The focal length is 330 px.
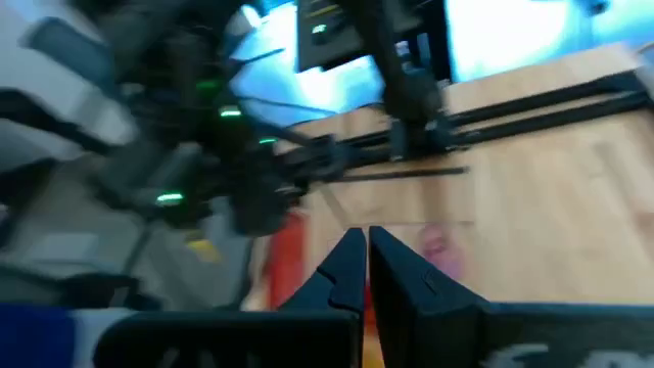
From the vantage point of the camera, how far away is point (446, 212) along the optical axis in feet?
1.894

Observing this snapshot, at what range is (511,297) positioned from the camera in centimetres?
46.5

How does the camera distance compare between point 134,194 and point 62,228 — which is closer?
point 134,194

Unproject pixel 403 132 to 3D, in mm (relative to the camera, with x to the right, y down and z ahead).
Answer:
(142, -107, 679)

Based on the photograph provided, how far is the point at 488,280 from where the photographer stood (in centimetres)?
48.8

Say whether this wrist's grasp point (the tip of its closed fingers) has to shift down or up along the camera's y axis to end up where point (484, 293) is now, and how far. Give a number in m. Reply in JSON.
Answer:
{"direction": "down", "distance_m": 0.141}

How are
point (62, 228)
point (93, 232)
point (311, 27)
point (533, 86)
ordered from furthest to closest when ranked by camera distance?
point (62, 228)
point (93, 232)
point (311, 27)
point (533, 86)

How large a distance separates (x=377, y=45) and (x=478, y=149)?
0.294 metres

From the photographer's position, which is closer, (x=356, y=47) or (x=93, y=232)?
(x=356, y=47)

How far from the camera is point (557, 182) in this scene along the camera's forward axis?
21.06 inches

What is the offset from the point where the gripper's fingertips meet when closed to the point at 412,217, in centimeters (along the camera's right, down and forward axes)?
(13.1, 4.0, 48.7)

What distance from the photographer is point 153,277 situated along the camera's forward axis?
1.858 metres

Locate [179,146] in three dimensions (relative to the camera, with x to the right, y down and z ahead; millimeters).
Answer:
(-122, -30, 262)

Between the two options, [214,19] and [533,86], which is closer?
[214,19]

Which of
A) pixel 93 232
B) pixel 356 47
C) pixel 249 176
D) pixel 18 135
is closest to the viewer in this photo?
pixel 249 176

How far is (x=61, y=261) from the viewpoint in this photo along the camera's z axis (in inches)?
89.42

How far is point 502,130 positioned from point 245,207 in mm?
519

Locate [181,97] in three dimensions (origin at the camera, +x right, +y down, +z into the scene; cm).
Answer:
(-11.1, -6.4, 24.2)

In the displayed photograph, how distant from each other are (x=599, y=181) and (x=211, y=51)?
578 millimetres

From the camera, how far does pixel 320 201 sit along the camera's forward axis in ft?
2.283

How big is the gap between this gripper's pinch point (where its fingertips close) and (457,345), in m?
0.066

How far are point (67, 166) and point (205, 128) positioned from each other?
3.747m

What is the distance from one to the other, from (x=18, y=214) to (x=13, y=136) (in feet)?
2.385

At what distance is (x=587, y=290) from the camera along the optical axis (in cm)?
43.6

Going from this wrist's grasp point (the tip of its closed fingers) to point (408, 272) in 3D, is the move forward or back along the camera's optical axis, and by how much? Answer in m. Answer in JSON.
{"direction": "back", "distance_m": 0.037}

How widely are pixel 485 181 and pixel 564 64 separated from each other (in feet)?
1.052

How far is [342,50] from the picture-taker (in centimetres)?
89.9
